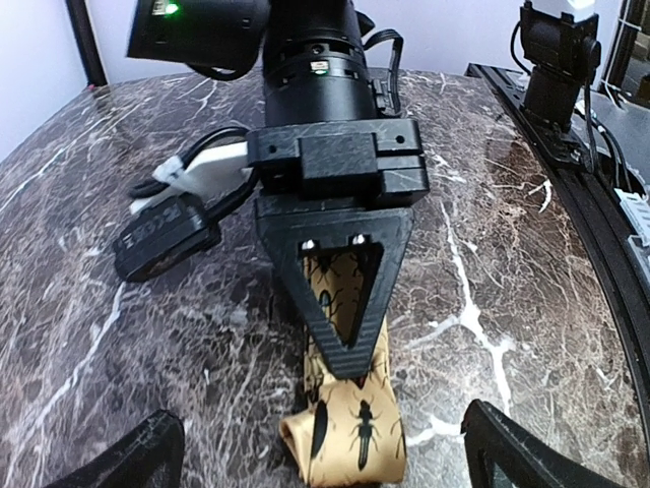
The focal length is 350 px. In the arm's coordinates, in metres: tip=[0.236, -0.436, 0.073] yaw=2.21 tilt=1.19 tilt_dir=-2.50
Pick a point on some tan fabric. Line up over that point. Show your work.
Tan fabric: pixel (346, 441)
Where the gripper would land: (326, 449)
Offset right in the image ≈ 0.007 m
Offset up in the image ≈ 0.003 m
Image right, in the arm's axes = (cos(yaw), sin(yaw)) = (cos(2.21), sin(2.21)) = (-0.597, 0.803)
Image up, in the arm's axes = (-sin(yaw), cos(yaw)) = (-0.803, -0.597)
Move = offset right · image right + offset up · image up = 0.007 · (-0.597, 0.803) + 0.003 · (-0.803, -0.597) = (-0.007, 0.004) m
Goal = tip + move = (0.236, -0.436) + (-0.007, 0.004) = (0.229, -0.432) m
Distance to move = √((-0.007)² + 0.004²) = 0.008 m
Lined up to begin with (within 0.02 m)? 0.008 < 0.02, so yes
